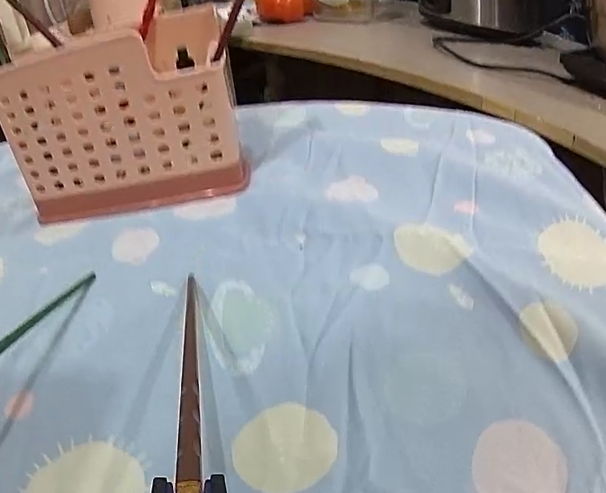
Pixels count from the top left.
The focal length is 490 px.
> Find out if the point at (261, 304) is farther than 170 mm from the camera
yes
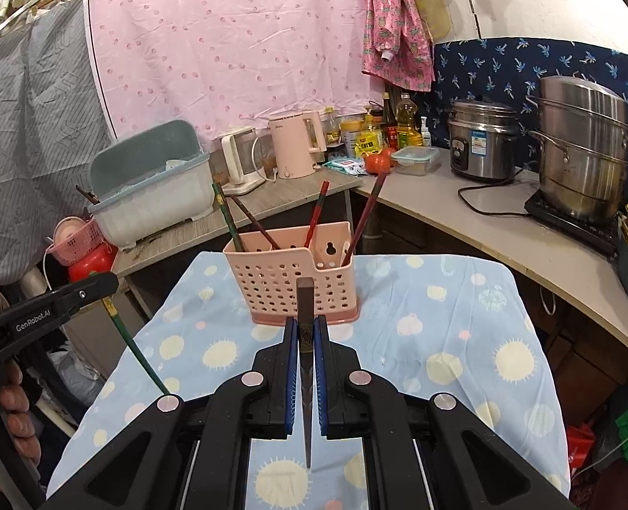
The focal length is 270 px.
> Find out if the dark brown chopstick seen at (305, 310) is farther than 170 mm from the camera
no
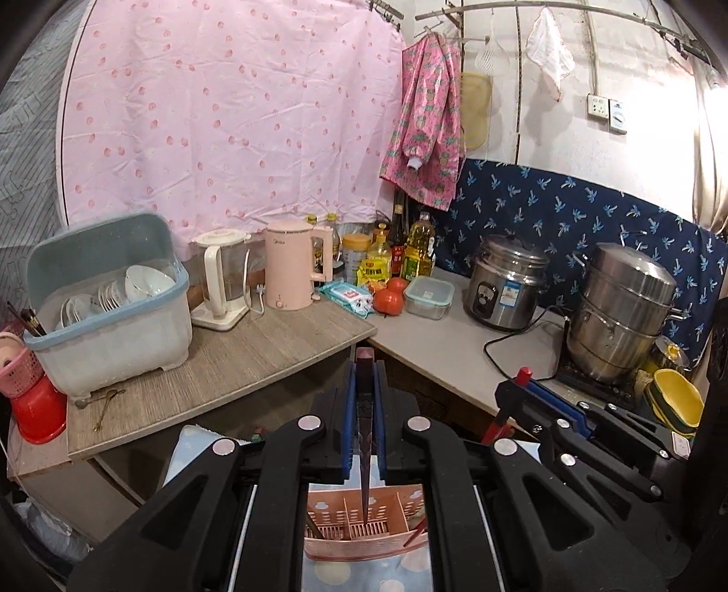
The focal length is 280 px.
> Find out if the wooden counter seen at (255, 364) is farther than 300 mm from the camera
yes
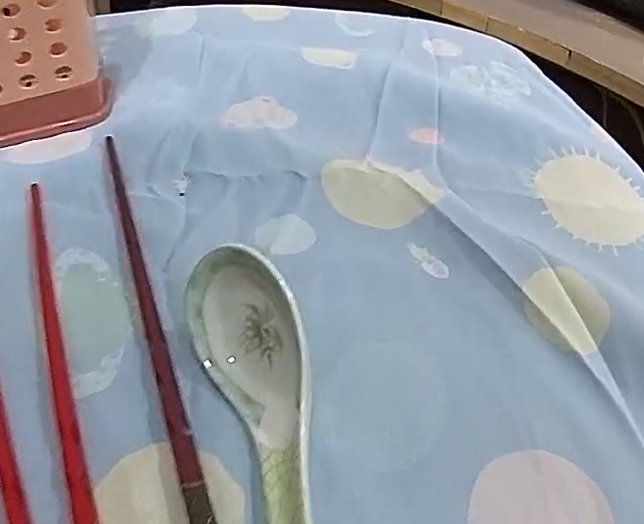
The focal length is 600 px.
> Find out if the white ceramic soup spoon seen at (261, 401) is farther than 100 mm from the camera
yes
